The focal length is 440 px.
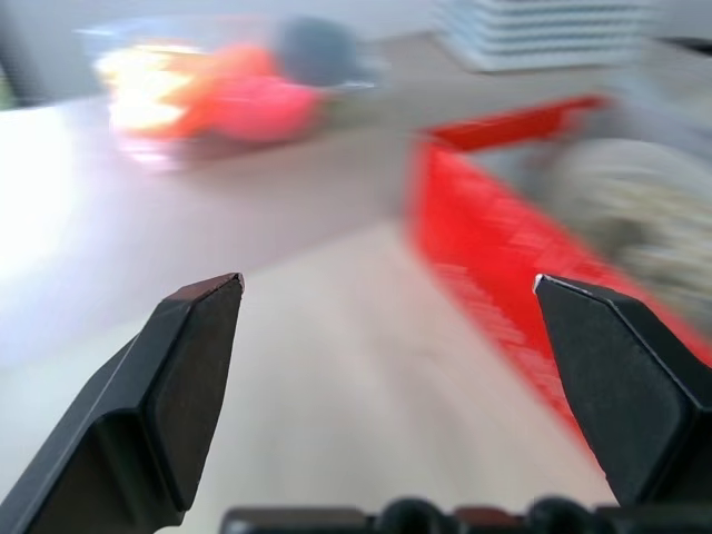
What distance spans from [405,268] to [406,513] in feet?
0.681

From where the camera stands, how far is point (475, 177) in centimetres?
20.4

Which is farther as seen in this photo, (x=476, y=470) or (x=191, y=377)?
(x=476, y=470)

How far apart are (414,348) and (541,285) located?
118 mm

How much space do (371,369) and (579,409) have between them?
128 millimetres

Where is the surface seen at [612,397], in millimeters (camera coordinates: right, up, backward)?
(45, -22, -75)

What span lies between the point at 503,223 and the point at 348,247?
0.102 metres

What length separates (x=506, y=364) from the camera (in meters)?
0.209

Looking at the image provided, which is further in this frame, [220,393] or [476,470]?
[476,470]

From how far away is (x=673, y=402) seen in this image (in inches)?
2.42

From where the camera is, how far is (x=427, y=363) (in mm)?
210

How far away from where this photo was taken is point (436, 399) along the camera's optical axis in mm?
195

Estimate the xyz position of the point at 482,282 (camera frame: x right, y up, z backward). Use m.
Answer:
(0.064, -0.007, -0.220)

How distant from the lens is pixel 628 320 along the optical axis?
2.89 inches

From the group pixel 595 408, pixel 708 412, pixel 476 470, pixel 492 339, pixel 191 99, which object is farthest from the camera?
pixel 191 99

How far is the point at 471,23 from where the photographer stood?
0.520 meters

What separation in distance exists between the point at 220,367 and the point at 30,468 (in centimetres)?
3.5

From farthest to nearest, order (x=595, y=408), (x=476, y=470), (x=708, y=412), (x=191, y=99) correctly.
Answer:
(x=191, y=99)
(x=476, y=470)
(x=595, y=408)
(x=708, y=412)

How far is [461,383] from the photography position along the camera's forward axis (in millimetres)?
202

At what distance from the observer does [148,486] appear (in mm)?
65

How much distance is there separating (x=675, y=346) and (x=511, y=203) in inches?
5.04

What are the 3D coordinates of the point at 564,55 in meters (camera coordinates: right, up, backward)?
(0.229, 0.235, -0.475)
